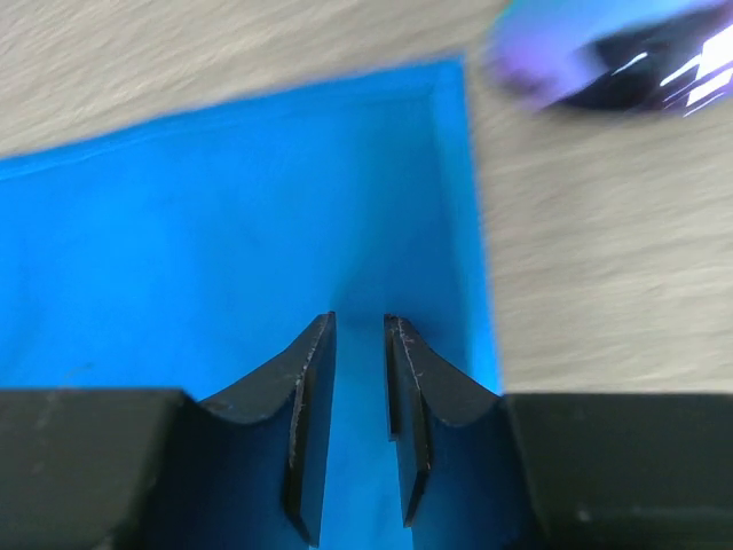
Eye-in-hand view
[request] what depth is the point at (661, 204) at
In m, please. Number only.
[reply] 0.122
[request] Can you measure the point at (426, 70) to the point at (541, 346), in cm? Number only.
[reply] 9.1
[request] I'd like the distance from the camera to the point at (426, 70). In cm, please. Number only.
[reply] 13.0
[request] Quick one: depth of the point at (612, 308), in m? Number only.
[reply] 0.132
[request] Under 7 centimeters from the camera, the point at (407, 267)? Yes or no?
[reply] No
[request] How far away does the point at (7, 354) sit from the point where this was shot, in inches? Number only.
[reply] 7.9
